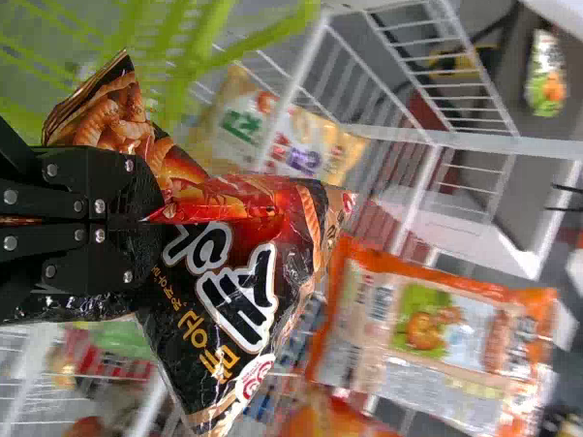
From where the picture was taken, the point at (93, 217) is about 0.124 m away.
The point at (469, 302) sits 0.356 m from the camera.
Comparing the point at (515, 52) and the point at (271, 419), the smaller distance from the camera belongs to the point at (271, 419).
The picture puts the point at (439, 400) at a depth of 0.357 m.
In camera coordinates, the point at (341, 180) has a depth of 0.589 m.
